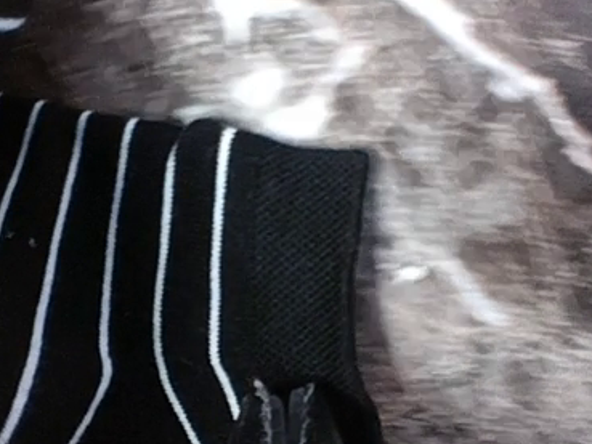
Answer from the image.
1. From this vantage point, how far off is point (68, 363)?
Somewhere near 8.4 centimeters.
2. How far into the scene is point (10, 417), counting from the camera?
The depth is 7.7 centimeters.
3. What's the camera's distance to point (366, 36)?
Depth: 8.9 centimeters.
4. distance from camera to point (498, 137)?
Approximately 8.8 centimeters.
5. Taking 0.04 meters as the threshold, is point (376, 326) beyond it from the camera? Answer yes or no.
Yes.
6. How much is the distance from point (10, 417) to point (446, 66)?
Best guess: 9.3 centimeters.
